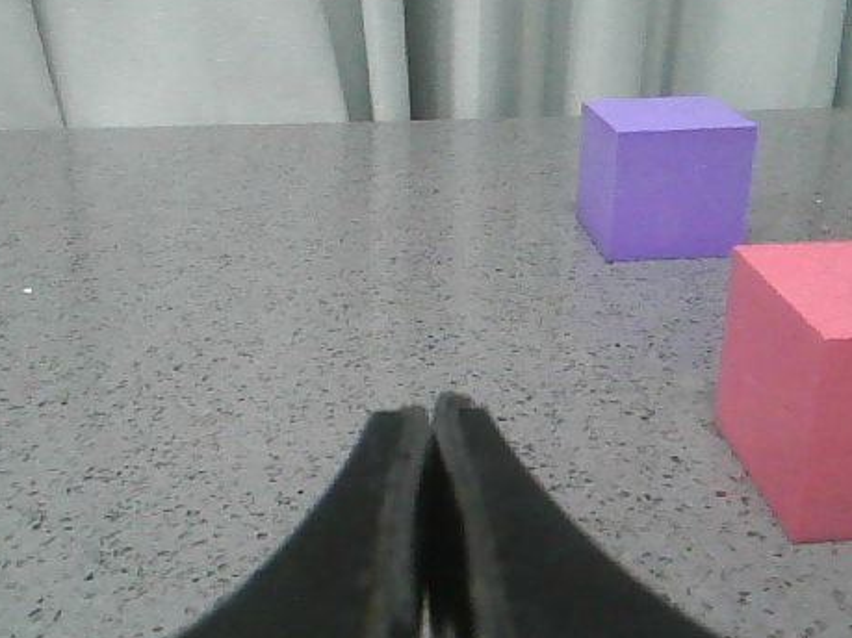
The purple cube at pixel (x=667, y=160) width? Roughly is fine.
Answer: 0.08 metres
How far away from the viewer does the purple cube at pixel (x=667, y=160) sit? Roughly is fine.
Answer: 0.39 metres
